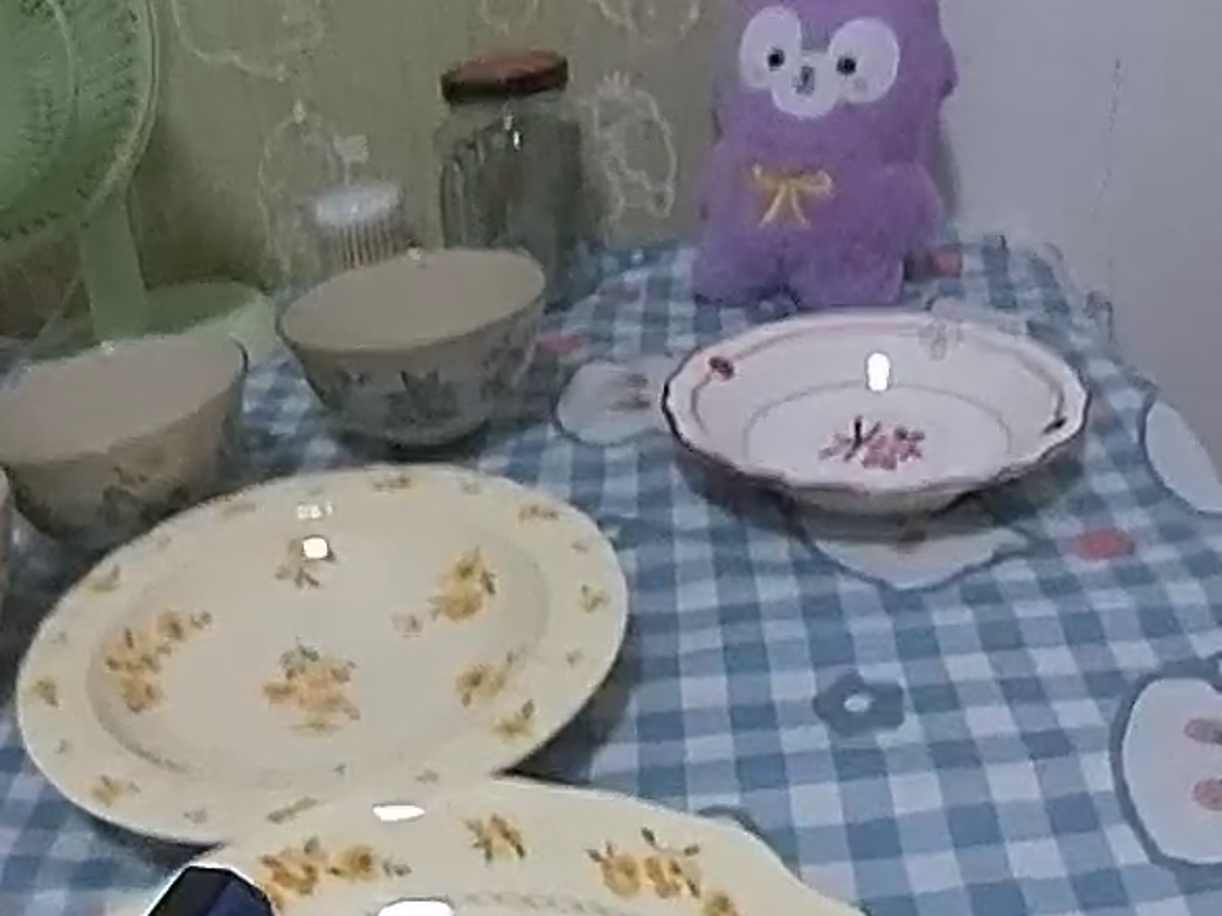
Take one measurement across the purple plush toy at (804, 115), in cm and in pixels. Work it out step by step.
Real size ≈ 12.2 cm
Opposite edges: (716, 109), (938, 126)
Apparent size = √((938 - 716)² + (126 - 109)²) = 223 px
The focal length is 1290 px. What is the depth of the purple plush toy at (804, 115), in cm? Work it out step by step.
Depth = focal length × real size / apparent size = 1290 × 12.2 / 223 = 70.6 cm
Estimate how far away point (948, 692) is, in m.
0.405
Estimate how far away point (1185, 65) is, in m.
0.748
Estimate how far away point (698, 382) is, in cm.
54.7
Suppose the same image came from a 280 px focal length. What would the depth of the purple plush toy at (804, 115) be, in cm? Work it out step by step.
Depth = focal length × real size / apparent size = 280 × 12.2 / 223 = 15.3 cm
